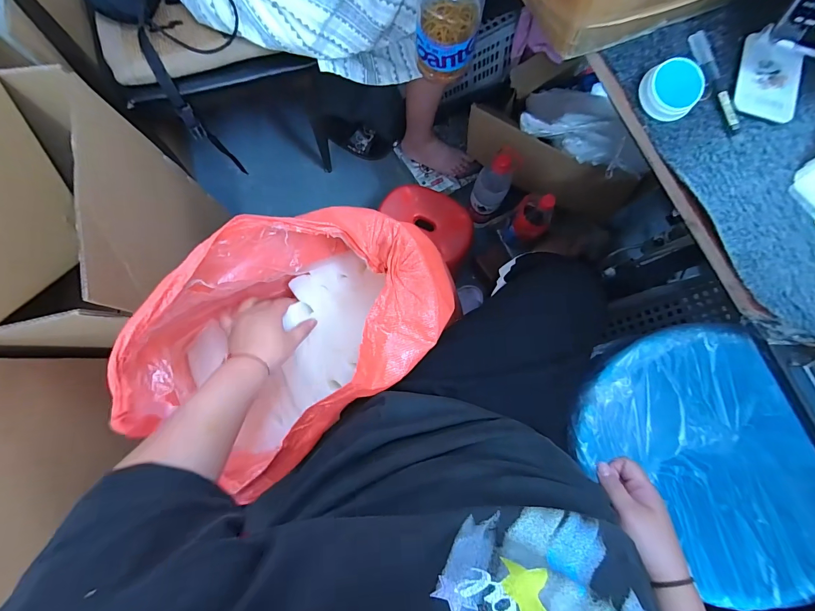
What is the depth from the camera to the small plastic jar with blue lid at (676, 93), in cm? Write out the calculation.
Edge pixels: (638, 89), (705, 89)
True size across the view ≈ 7.6 cm
Size in pixels = 705 − 638 = 67 px
Focal length ≈ 370 px
Distance = focal length × true size / size in pixels = 370 × 7.6 / 67 = 42.0 cm
